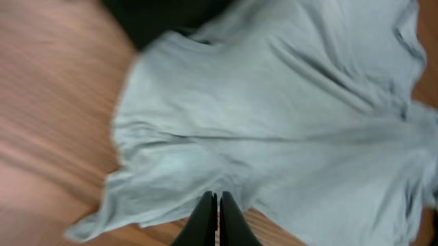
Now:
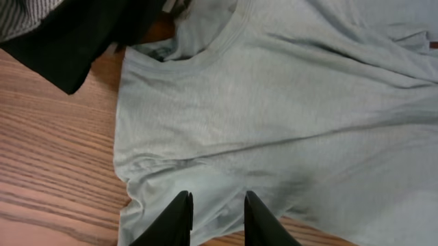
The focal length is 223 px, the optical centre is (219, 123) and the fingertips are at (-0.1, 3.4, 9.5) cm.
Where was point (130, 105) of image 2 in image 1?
[144, 73]
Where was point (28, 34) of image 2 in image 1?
out of view
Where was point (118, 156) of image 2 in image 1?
[120, 119]
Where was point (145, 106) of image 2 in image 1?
[157, 77]
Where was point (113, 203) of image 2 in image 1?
[103, 163]
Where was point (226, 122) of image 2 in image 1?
[224, 110]
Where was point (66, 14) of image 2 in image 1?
out of view
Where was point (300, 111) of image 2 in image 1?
[285, 116]
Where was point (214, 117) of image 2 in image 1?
[214, 103]
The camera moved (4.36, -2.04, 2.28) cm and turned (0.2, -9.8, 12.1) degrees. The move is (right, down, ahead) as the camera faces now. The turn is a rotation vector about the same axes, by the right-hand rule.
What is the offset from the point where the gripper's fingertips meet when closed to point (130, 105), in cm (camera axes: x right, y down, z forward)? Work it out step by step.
Same point in image 1: (144, 73)
Lens distortion: small
With the camera's turn undone = (144, 73) rotated by (-0.2, 9.8, -12.1) degrees = (176, 88)
Shift in x = 176 − 130 = 46 px
Pixels from centre = 176 − 219 = -43 px
Depth = (focal length × move right − pixels from centre × move ahead) / shift = (223 × 4.36 − (-43) × 2.28) / 46 = (972.28 − (-98.04)) / 46 = 1070.32 / 46 = 23.3 cm
Right of the camera = (x − centre x) × depth / focal length = (130 − 219) × 23.3 / 223 = -9.3 cm
Down from the camera = (y − centre y) × depth / focal length = (105 − 123) × 23.3 / 223 = -1.9 cm
From the fingertips = (right, down, depth) − fingertips = (-9.3, -1.9, 23.3) − (-0.1, 3.4, 9.5) = (-9.2, -5.3, 13.8) cm
Would closing now pinch that exact spot? no
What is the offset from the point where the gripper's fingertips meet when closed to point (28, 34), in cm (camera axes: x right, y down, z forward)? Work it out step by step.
Same point in image 1: out of view, so can't triangulate
Depth ≈ 11.9 cm
Right of the camera = (x − centre x) × depth / focal length = (28 − 219) × 11.9 / 223 = -10.2 cm
Down from the camera = (y − centre y) × depth / focal length = (34 − 123) × 11.9 / 223 = -4.7 cm
From the fingertips = (right, down, depth) − fingertips = (-10.2, -4.7, 11.9) − (-0.1, 3.4, 9.5) = (-10.1, -8.1, 2.4) cm
Would closing now pinch that exact spot? no
